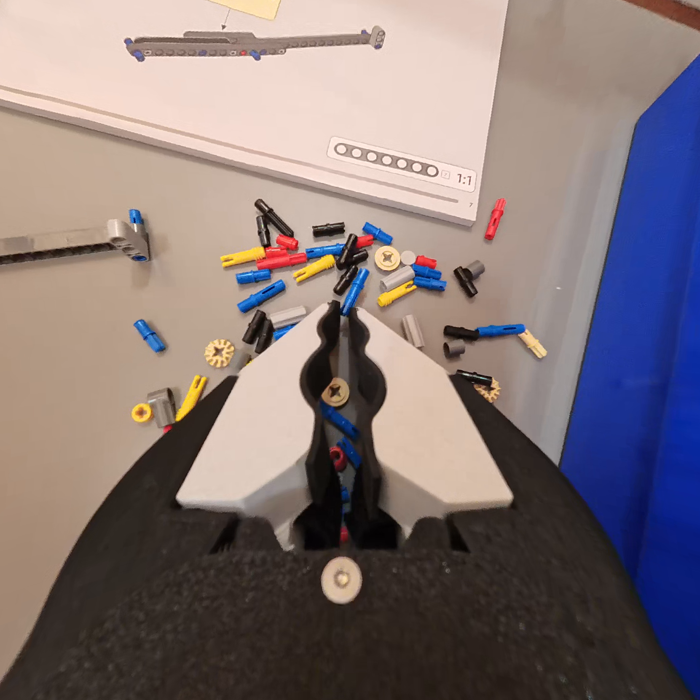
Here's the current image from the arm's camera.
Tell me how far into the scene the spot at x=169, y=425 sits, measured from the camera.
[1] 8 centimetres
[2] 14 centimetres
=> 2
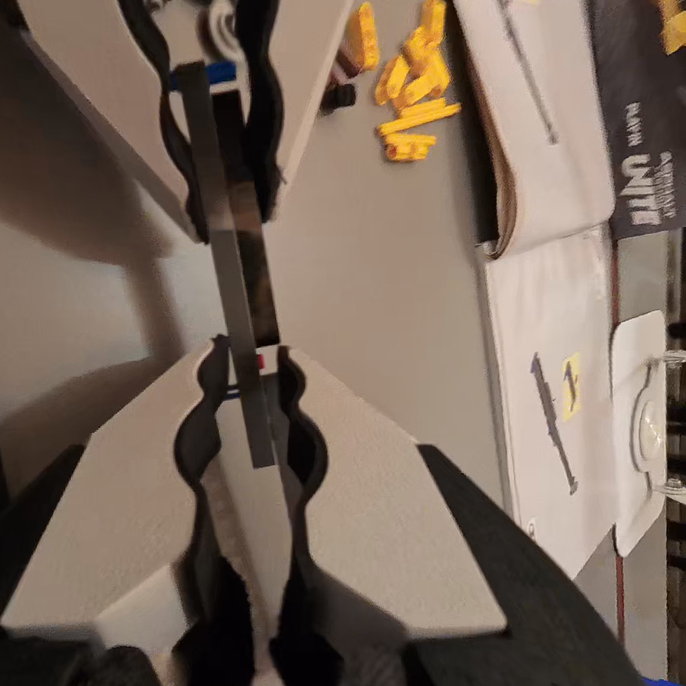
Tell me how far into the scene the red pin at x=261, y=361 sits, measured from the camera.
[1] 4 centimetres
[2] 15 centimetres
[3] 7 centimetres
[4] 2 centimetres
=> 2
